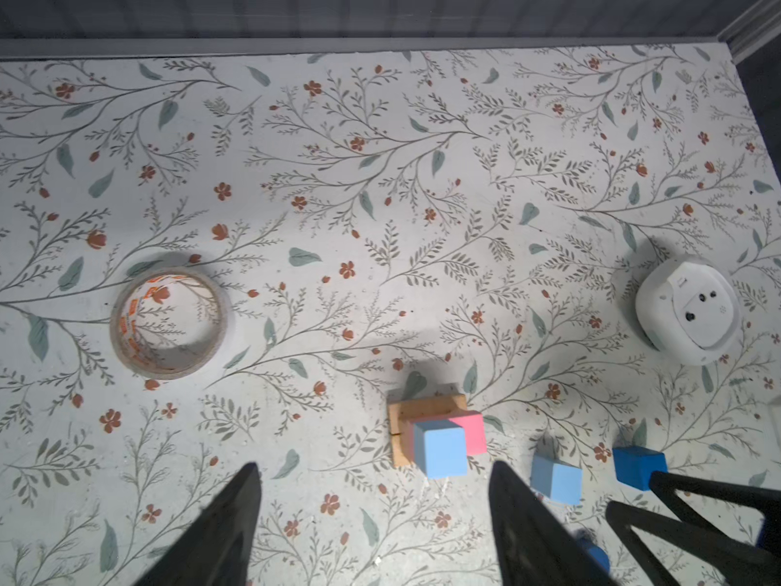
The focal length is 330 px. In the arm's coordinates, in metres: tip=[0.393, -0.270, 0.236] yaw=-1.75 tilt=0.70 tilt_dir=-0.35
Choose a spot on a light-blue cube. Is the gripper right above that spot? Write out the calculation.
Light-blue cube: at (554, 477)
Going straight down, the gripper lands at: (337, 408)
Gap right in the picture ~ 0.194 m
Gap up in the picture ~ -0.057 m
Picture right, in the arm's axes = (cos(yaw), sin(yaw)) = (cos(-1.75), sin(-1.75)) = (-0.178, -0.984)
Picture up, in the arm's axes = (-sin(yaw), cos(yaw)) = (0.984, -0.178)
Move = gap right * picture right + gap up * picture up = 0.194 * (-0.178, -0.984) + (-0.057) * (0.984, -0.178) = (-0.091, -0.181) m
Goal = tip + move = (0.393, -0.270) + (-0.091, -0.181) = (0.302, -0.451) m
Length of the move = sqrt((-0.091)**2 + (-0.181)**2) = 0.203 m
Lined up (within 0.02 m)? 0.203 >= 0.02, so no
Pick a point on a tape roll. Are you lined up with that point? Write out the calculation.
Tape roll: at (170, 318)
Going straight down, the gripper lands at: (337, 408)
Gap right in the picture ~ -0.153 m
Gap up in the picture ~ 0.076 m
Picture right, in the arm's axes = (cos(yaw), sin(yaw)) = (cos(-1.75), sin(-1.75)) = (-0.178, -0.984)
Picture up, in the arm's axes = (-sin(yaw), cos(yaw)) = (0.984, -0.178)
Move = gap right * picture right + gap up * picture up = -0.153 * (-0.178, -0.984) + 0.076 * (0.984, -0.178) = (0.102, 0.137) m
Goal = tip + move = (0.393, -0.270) + (0.102, 0.137) = (0.495, -0.133) m
Length of the move = sqrt(0.102**2 + 0.137**2) = 0.171 m
Lined up (within 0.02 m)? 0.171 >= 0.02, so no
